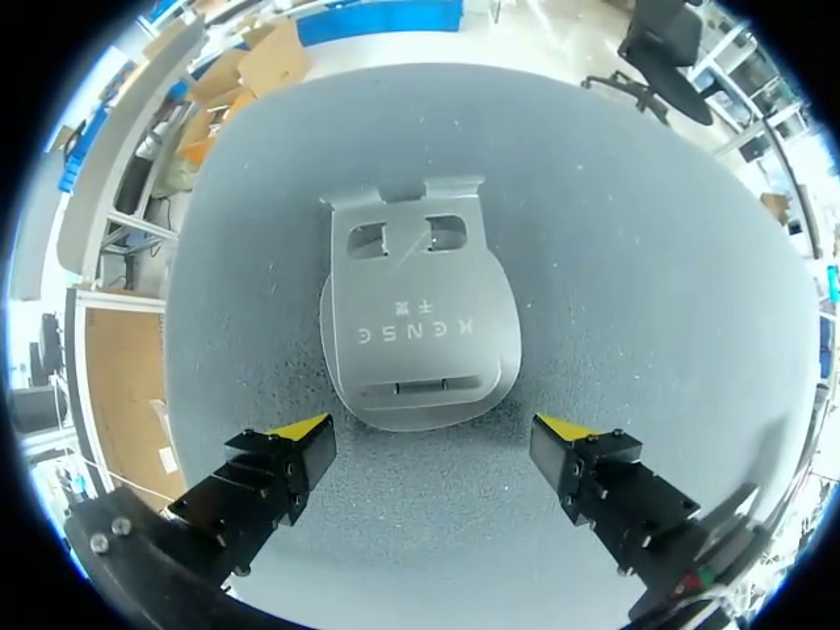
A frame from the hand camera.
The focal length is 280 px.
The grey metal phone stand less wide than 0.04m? No.
